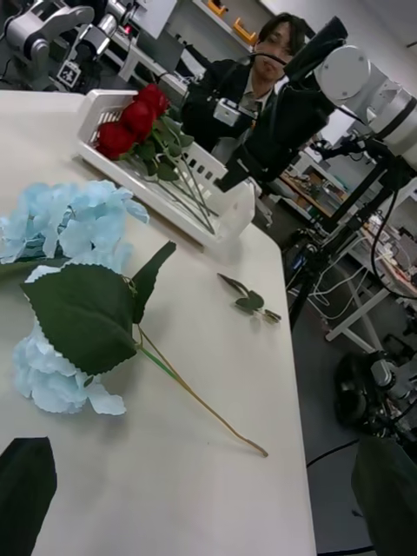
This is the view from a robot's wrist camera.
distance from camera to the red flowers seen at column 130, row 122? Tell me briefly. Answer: 27.0 inches or so.
